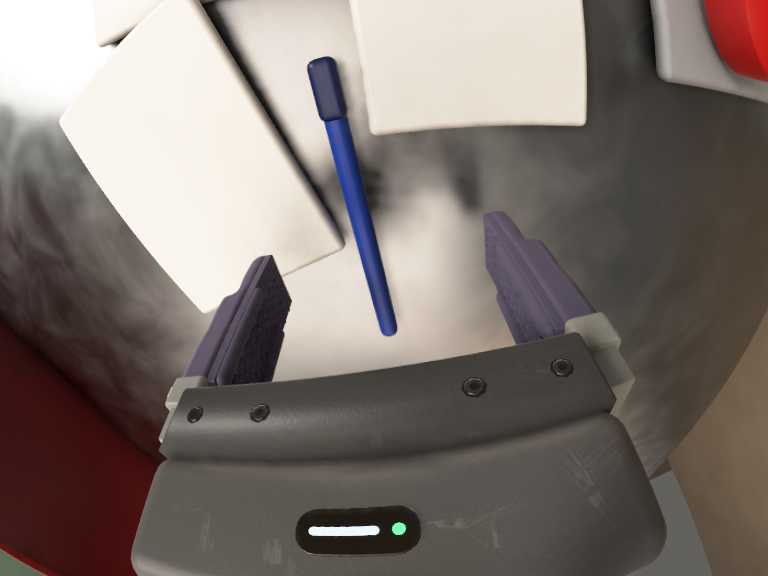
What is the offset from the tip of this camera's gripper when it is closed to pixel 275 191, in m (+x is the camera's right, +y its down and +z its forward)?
(-0.051, -0.033, 0.001)

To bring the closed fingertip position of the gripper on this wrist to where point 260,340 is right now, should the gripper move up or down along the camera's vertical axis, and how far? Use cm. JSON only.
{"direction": "down", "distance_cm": 3.3}

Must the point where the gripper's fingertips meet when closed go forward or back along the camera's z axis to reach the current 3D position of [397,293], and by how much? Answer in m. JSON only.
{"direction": "forward", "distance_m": 0.050}

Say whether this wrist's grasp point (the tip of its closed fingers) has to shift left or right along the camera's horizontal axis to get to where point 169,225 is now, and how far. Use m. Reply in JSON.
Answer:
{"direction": "left", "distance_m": 0.117}

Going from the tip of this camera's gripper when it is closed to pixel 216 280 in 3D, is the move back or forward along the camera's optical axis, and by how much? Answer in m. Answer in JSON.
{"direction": "forward", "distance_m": 0.032}

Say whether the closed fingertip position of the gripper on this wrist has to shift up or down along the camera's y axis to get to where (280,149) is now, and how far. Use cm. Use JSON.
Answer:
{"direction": "up", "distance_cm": 5.0}

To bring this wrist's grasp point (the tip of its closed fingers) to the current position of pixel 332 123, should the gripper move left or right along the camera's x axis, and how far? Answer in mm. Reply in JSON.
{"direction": "left", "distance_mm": 21}

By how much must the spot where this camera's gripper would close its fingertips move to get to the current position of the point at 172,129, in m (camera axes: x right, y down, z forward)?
(-0.100, -0.063, -0.024)

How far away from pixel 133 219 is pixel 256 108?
9.9cm

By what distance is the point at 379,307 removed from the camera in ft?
0.641

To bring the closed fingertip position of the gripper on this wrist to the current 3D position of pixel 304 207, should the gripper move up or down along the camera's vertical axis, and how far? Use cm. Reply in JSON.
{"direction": "up", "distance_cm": 2.6}

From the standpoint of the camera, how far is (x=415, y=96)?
133 millimetres

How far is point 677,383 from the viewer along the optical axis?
287mm

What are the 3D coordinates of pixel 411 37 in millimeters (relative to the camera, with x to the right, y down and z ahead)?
(12, -106, 117)

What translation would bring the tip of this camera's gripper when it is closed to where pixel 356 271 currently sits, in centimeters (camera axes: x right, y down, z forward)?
(-1.4, 0.4, 4.1)

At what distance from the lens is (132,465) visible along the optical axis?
316 millimetres

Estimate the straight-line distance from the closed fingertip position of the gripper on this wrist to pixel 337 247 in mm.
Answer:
32

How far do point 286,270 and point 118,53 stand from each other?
151 millimetres

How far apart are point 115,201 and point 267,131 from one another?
0.339 feet

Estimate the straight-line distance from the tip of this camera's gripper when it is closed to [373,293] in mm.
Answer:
41
